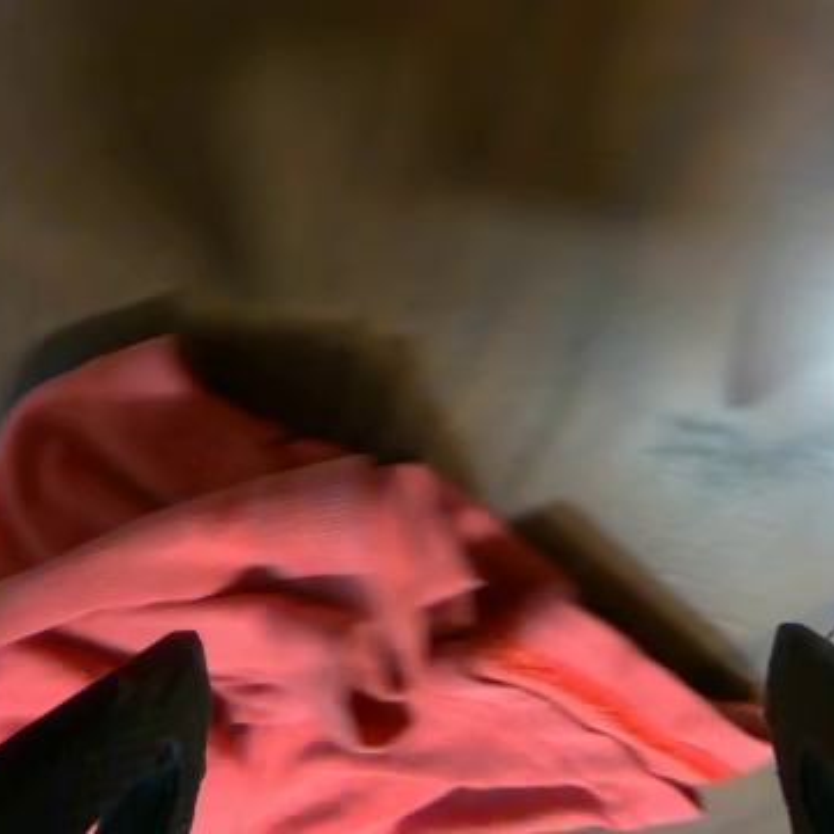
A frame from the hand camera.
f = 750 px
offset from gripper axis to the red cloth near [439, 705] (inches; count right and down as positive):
(-0.3, 1.5)
